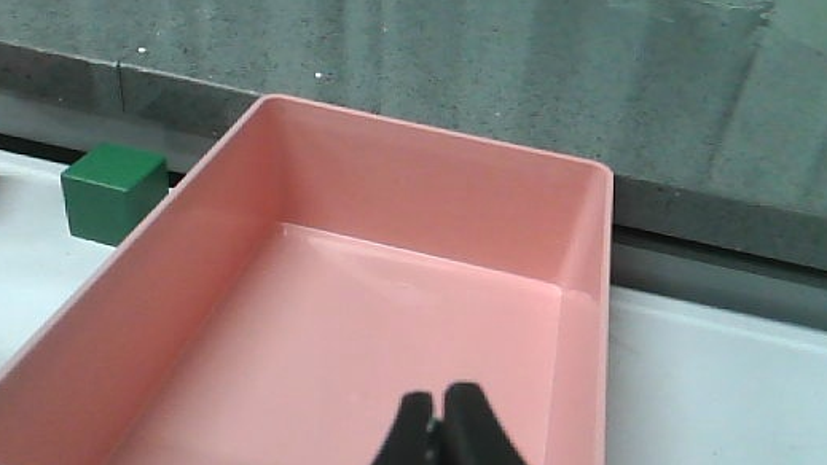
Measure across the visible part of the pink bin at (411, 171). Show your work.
Real size ≈ 25.2 cm
Edges: (14, 359), (607, 375)
Apparent size = sqrt((607 - 14)^2 + (375 - 359)^2) = 593 px
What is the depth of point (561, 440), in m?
0.406
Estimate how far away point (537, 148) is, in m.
0.540
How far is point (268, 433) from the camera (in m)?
0.422
